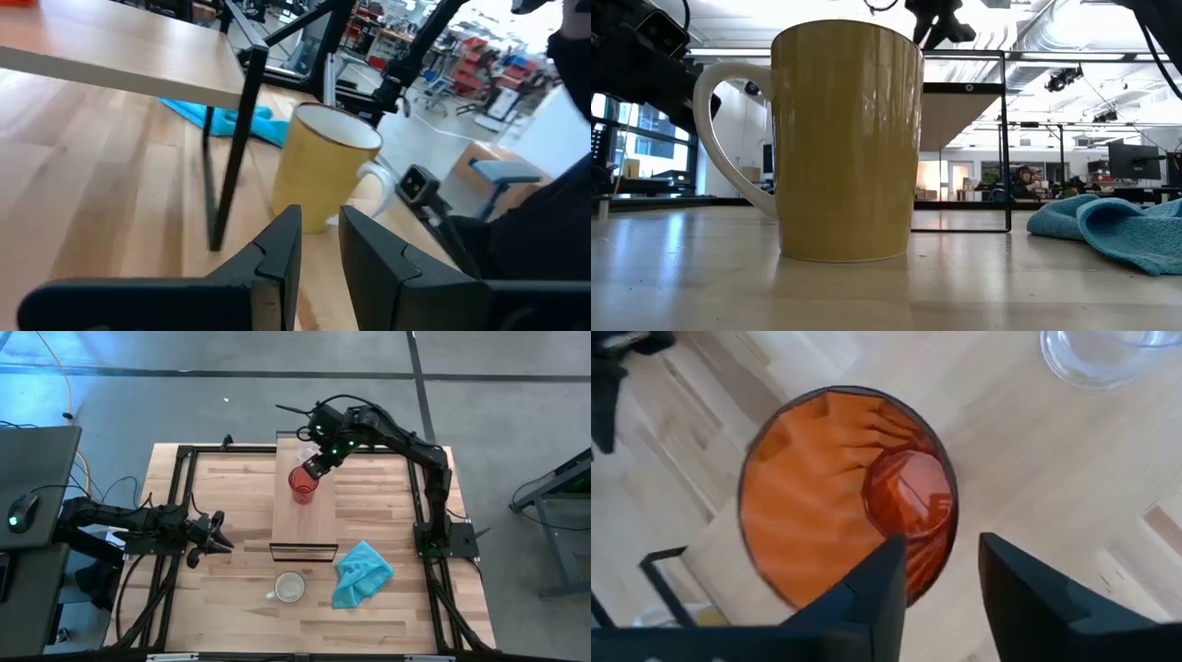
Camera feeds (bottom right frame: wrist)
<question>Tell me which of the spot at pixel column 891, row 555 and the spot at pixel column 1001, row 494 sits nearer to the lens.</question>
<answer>The spot at pixel column 891, row 555, it seems.</answer>
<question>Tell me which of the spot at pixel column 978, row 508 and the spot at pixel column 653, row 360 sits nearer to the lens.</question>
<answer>The spot at pixel column 978, row 508, it seems.</answer>
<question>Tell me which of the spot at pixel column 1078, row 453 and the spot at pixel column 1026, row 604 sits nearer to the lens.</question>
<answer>The spot at pixel column 1026, row 604, it seems.</answer>
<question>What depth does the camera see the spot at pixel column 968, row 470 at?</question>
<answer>Looks like 23.8 cm.</answer>
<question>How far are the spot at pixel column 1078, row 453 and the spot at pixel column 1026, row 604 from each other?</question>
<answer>That's roughly 17.6 cm.</answer>
